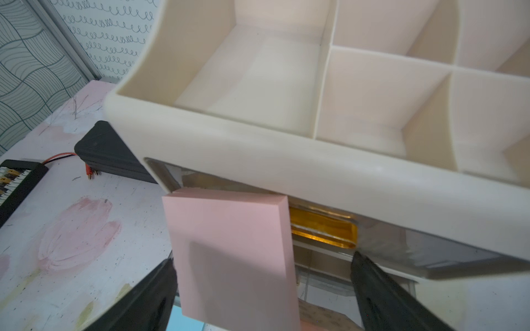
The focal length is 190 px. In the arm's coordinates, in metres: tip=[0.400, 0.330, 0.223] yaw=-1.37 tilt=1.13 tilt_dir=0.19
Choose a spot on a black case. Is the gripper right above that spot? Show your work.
Black case: pixel (102, 148)
Going straight down, the gripper lands at: (263, 267)
Gap right in the picture ≈ -0.256 m
Gap up in the picture ≈ 0.180 m
Picture right, in the arm's axes = (cos(yaw), sin(yaw)) = (cos(-1.37), sin(-1.37)) = (0.199, -0.980)
Picture up, in the arm's axes = (-sin(yaw), cos(yaw)) = (0.980, 0.199)
Move = gap right × picture right + gap up × picture up = -0.256 × (0.199, -0.980) + 0.180 × (0.980, 0.199) = (0.125, 0.287) m
New position = tip + move = (0.400, 0.330) + (0.125, 0.287) = (0.525, 0.617) m
Distance to move = √(0.125² + 0.287²) = 0.313 m
Lined up (within 0.02 m)? 0.313 ≥ 0.02, so no
